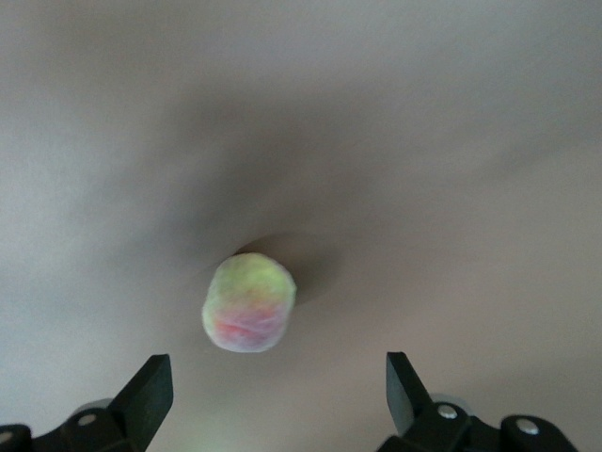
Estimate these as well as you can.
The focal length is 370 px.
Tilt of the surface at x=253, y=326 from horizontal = 27 deg
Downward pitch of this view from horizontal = 61 deg
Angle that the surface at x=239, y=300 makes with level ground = 45 deg
